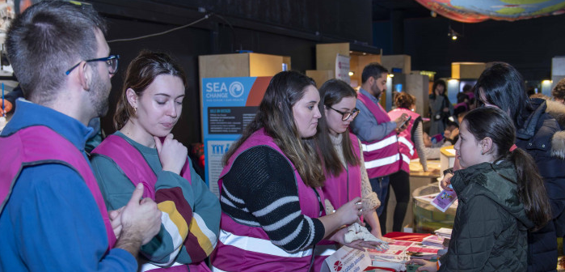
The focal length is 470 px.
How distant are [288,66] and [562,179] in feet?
11.3

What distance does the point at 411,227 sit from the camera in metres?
5.03

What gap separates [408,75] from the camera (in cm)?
1114

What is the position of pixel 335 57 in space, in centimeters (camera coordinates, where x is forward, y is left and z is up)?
(697, -80, 116)

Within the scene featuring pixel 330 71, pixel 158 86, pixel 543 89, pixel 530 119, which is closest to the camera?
pixel 158 86

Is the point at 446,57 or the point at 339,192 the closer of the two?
the point at 339,192

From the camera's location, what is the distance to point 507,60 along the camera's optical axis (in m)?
14.8

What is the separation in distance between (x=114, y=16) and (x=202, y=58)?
3.43 feet

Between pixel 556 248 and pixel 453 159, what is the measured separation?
2.05m

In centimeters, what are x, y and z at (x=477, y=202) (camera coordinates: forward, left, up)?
(160, -69, -24)

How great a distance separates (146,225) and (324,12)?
23.8 ft

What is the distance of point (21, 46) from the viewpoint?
1117 mm

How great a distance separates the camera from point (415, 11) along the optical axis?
1654 cm

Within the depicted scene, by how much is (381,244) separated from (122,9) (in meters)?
2.98

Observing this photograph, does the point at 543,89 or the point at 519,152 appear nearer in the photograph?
the point at 519,152

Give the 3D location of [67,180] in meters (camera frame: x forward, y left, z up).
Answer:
(0.99, 0.43, -0.09)

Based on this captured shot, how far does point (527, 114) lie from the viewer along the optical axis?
2215 mm

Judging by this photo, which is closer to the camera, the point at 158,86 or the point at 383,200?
the point at 158,86

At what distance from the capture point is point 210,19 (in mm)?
5181

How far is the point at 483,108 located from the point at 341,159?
0.94 m

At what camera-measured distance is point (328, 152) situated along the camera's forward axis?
7.68 ft

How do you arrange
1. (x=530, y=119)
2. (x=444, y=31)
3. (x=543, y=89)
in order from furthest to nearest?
(x=444, y=31) → (x=543, y=89) → (x=530, y=119)

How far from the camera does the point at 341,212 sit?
181cm
